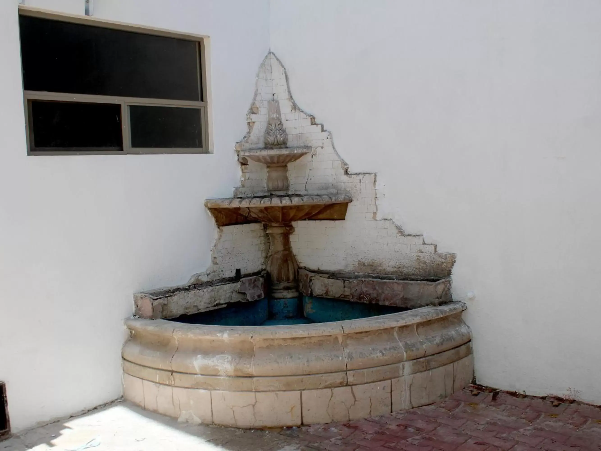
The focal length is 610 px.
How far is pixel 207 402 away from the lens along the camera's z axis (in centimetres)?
447

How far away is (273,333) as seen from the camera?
14.4 feet

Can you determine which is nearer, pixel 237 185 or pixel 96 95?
pixel 96 95

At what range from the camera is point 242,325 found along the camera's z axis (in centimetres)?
605

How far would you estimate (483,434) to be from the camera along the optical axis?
165 inches

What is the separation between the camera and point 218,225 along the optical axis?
581 cm

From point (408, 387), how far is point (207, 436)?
1.53 meters

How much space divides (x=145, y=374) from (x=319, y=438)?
1479 millimetres

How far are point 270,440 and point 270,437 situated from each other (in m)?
0.03

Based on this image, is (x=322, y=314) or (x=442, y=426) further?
(x=322, y=314)

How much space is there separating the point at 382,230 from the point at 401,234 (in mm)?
191

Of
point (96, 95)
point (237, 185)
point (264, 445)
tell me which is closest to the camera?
point (264, 445)

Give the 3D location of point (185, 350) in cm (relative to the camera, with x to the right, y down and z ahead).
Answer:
(-86, 94, 457)

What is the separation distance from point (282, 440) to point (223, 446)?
1.32ft

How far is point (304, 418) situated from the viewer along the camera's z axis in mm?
4410

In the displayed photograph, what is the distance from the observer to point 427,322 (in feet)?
15.9

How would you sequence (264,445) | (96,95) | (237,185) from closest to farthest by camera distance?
(264,445) < (96,95) < (237,185)

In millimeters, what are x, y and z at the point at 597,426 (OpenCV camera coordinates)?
(2103, 1425, 4267)

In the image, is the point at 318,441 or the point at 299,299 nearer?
the point at 318,441

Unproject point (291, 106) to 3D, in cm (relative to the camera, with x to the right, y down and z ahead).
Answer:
(-9, -120, 612)

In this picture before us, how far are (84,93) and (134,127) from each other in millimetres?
504

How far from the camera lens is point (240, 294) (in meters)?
5.94

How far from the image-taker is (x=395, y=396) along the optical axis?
4.60m
